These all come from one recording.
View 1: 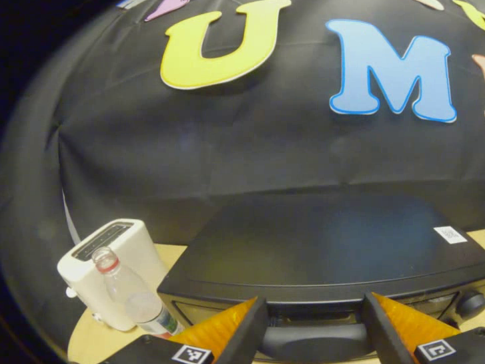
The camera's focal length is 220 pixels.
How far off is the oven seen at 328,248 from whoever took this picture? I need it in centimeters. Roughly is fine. 18
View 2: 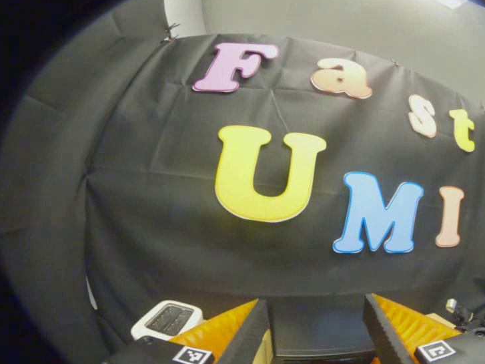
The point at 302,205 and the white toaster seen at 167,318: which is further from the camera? point at 302,205
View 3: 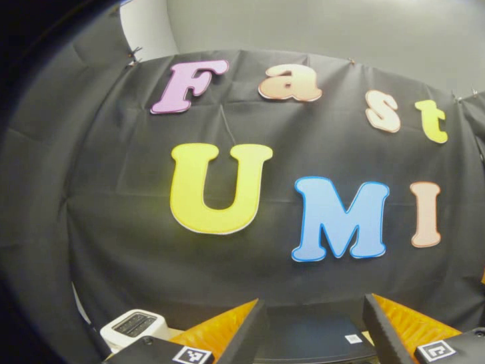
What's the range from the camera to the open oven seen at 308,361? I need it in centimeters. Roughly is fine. 26
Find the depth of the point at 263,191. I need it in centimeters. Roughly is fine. 70
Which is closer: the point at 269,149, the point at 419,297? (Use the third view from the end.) point at 419,297
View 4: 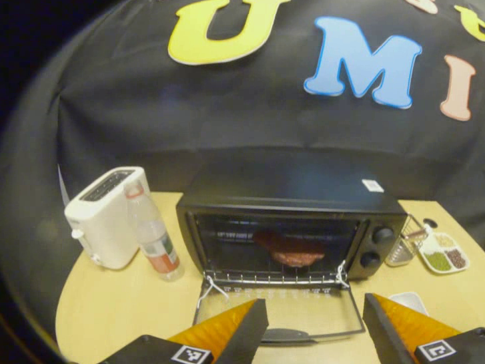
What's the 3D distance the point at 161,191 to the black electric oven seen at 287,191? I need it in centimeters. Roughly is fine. 54
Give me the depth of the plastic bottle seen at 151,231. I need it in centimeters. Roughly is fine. 33
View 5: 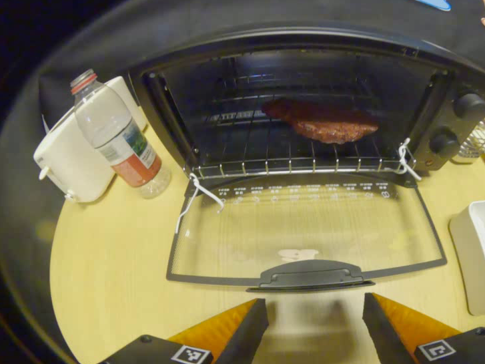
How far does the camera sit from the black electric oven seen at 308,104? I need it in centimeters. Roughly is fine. 24
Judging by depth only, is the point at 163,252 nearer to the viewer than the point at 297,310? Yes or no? No
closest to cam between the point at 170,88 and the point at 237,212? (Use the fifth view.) point at 170,88
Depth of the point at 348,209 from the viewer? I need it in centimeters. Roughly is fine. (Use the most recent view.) 21
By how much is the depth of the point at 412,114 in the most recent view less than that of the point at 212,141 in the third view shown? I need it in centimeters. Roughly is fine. 60
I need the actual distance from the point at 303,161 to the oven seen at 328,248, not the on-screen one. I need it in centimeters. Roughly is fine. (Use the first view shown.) 30
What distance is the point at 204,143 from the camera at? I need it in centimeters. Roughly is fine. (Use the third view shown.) 75
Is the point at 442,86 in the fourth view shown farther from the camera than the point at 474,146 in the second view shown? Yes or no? No
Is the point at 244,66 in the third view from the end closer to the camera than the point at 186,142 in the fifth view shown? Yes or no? No
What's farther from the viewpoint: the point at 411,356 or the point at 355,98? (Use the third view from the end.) point at 355,98
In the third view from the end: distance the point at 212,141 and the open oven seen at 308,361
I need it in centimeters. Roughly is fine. 77
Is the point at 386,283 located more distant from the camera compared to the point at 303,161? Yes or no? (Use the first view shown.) No
